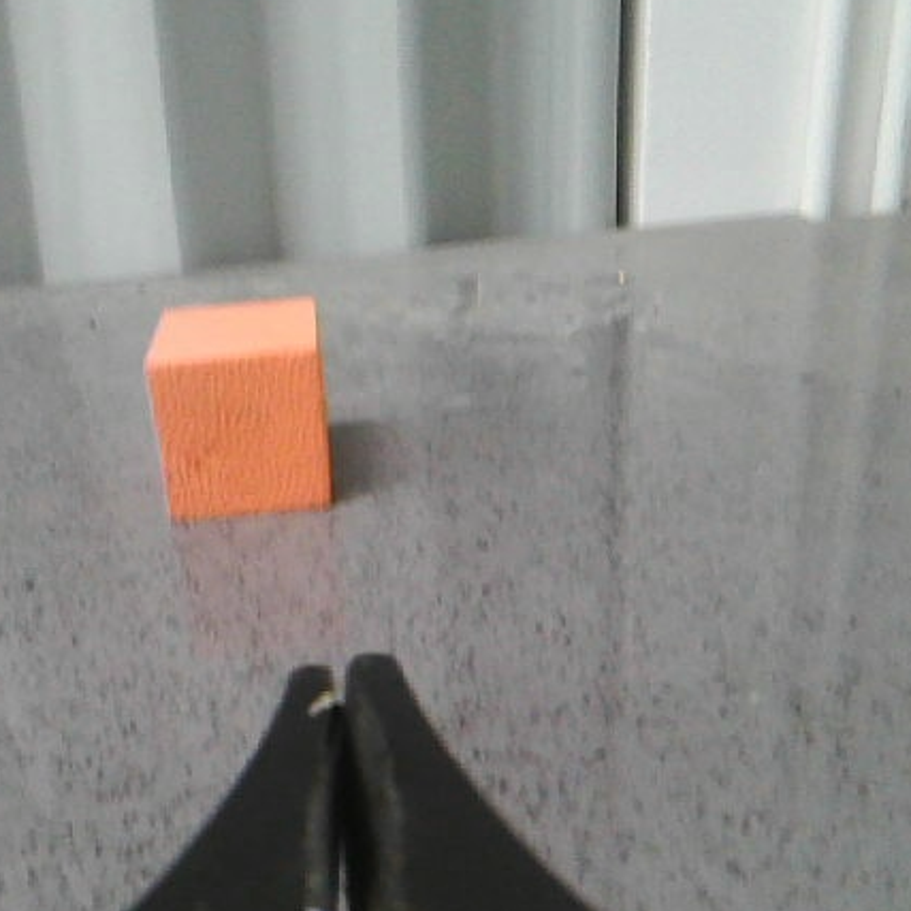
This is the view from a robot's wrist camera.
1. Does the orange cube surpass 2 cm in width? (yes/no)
Yes
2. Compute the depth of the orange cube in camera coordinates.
35.5 cm
